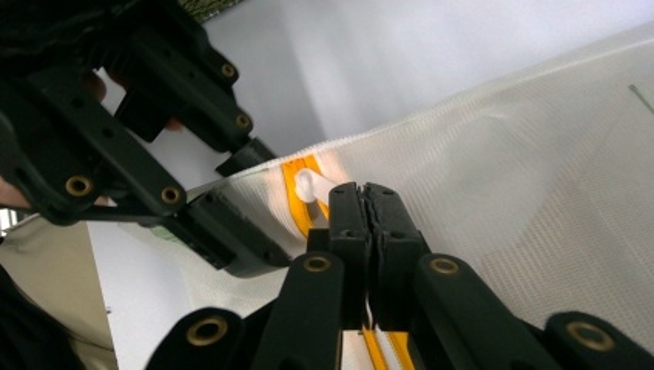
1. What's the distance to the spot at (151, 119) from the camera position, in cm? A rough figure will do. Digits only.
15
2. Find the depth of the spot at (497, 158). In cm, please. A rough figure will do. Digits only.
16
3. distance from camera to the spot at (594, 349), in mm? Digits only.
48
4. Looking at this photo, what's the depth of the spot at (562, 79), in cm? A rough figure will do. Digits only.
16
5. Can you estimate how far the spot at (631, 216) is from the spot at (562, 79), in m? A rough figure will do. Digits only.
0.07
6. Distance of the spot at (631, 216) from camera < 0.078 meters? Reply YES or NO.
NO
